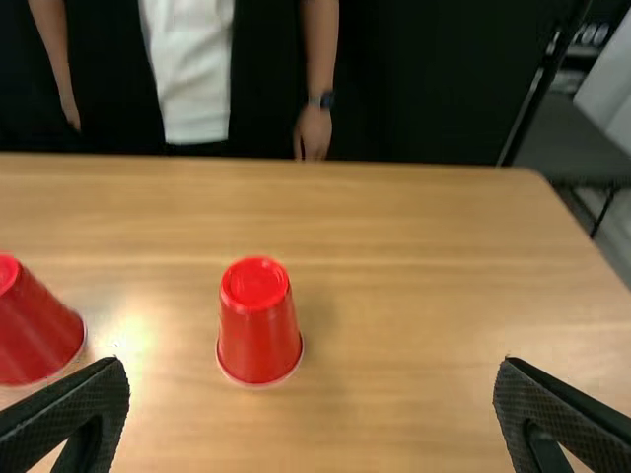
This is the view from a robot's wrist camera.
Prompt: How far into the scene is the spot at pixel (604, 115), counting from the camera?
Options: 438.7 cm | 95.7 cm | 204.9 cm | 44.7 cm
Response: 204.9 cm

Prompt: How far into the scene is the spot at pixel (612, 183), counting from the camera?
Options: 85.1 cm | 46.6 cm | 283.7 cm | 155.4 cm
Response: 155.4 cm

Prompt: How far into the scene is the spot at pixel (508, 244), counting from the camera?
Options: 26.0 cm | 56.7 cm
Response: 56.7 cm

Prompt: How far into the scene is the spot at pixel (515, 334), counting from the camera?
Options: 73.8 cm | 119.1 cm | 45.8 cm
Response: 45.8 cm

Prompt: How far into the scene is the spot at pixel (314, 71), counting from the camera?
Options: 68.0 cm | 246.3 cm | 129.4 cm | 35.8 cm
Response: 68.0 cm

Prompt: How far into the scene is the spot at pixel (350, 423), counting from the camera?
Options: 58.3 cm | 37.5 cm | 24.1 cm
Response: 37.5 cm

